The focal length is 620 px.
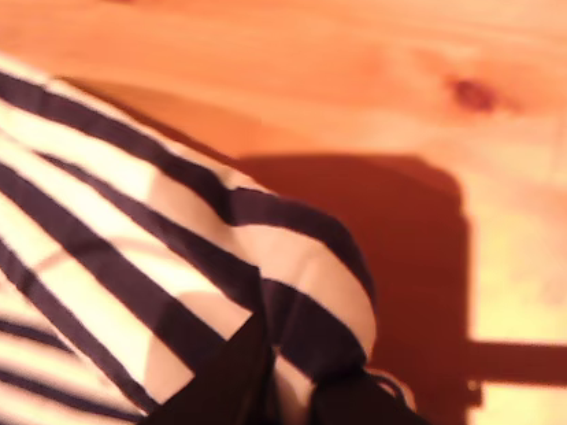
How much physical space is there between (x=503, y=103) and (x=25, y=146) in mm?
200

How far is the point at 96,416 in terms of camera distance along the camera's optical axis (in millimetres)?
244

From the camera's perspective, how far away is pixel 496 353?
0.775 ft

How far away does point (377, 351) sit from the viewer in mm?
246

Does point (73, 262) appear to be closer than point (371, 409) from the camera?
No

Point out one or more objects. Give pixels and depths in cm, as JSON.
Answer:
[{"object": "t-shirt", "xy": [29, 248], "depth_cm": 25.1}]

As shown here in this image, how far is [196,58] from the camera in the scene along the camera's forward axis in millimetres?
280

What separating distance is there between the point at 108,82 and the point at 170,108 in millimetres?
34

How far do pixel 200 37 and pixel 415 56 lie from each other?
3.80 inches

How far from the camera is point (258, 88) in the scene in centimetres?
27.1

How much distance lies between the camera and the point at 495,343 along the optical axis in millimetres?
237

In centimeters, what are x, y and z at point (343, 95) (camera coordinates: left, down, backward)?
(-2.5, -5.0, -26.2)

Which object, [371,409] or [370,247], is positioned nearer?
[371,409]

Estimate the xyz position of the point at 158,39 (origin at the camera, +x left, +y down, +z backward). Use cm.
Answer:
(5.8, -8.1, -28.6)

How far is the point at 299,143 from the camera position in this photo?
0.866 feet

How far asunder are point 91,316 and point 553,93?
0.197 meters

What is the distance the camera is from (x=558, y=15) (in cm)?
24.7
